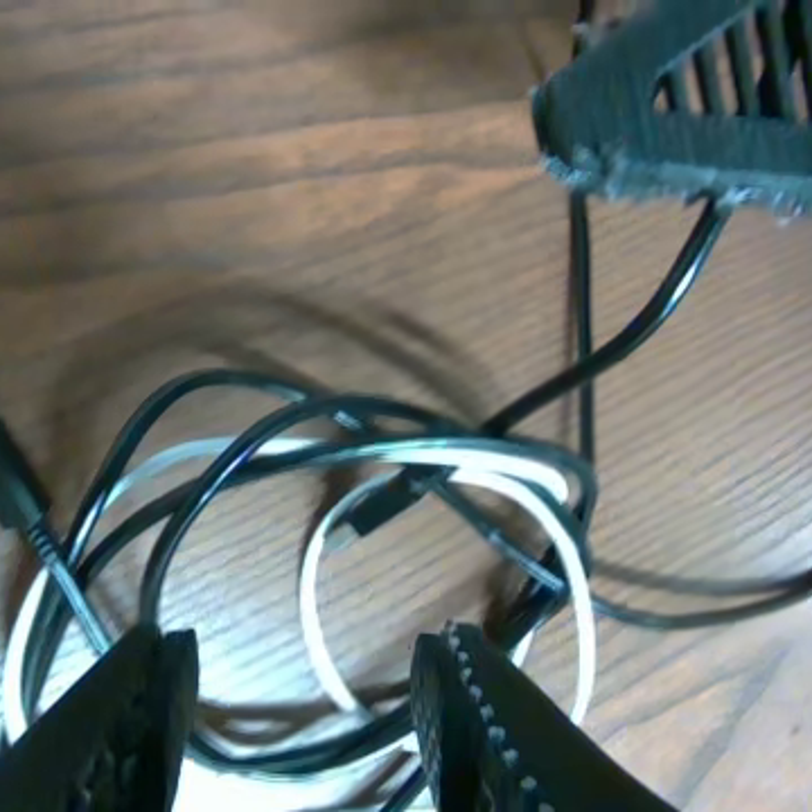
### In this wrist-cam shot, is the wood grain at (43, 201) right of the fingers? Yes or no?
No.

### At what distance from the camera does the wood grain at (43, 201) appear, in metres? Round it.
0.18

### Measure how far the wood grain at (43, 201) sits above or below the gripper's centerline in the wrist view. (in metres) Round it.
0.04 up

